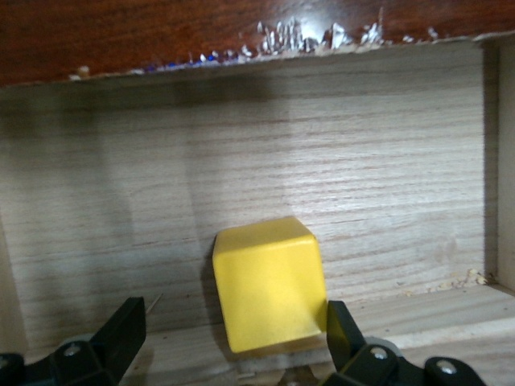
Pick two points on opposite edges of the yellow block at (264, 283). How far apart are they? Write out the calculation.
True span: about 4.9 cm
Edge pixels: (219, 293), (322, 272)
Apparent span = sqrt((322 - 219)^2 + (293 - 272)^2) = 105 px
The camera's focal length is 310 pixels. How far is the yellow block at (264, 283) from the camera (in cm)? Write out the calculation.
Depth = focal length * true span / apparent span = 310 * 4.9 / 105 = 14.5 cm
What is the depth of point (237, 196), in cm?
18.5
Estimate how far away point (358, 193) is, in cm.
19.2
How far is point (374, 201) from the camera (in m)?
0.194
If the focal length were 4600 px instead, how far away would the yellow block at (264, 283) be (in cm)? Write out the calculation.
Depth = focal length * true span / apparent span = 4600 * 4.9 / 105 = 214.7 cm
